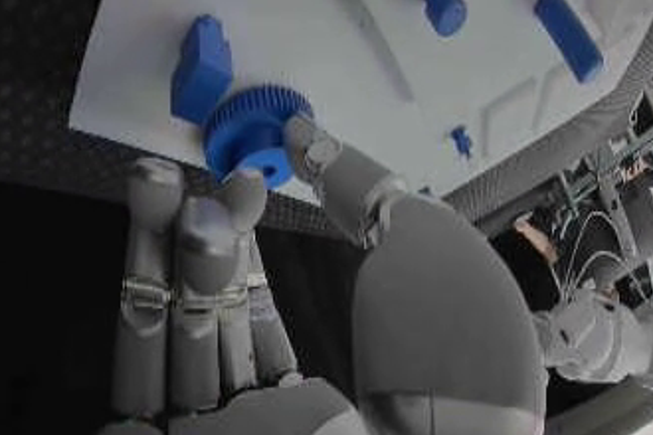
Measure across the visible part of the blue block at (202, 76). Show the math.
Real span ≈ 2.9 cm
Endpoints: (188, 122), (219, 22)
Apparent span = √((219 - 188)² + (122 - 22)²) = 105 px
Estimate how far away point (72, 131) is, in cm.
9.7
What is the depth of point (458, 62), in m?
0.116
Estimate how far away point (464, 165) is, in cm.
27.0
